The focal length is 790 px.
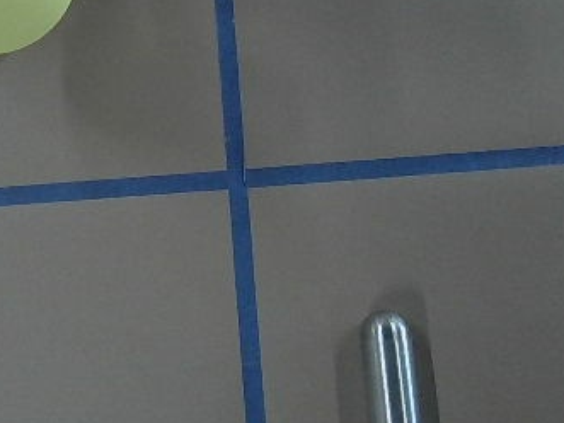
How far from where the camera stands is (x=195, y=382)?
40.3 centimetres

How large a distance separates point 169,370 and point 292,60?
0.170m

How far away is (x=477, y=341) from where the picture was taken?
41.1cm

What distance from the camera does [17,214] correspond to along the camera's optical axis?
0.400 metres

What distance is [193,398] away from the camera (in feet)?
1.321

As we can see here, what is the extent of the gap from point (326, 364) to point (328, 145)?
110 mm

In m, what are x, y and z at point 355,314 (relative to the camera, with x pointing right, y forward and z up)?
(0.036, 0.409, -0.051)

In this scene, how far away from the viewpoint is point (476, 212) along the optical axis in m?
0.413

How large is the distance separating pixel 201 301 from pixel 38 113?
0.424ft

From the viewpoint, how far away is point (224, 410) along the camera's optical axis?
403mm

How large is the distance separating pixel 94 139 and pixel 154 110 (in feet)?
0.113

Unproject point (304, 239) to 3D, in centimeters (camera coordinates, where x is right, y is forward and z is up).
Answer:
(1.1, 40.8, -1.4)

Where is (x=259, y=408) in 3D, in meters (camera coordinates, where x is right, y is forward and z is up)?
(-0.012, 0.404, -0.098)

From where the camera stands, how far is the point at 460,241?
0.413 meters

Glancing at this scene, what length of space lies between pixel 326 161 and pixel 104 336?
0.144m

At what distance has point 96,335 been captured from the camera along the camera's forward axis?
401mm

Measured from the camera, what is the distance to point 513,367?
0.412 metres

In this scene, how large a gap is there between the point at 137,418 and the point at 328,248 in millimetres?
128
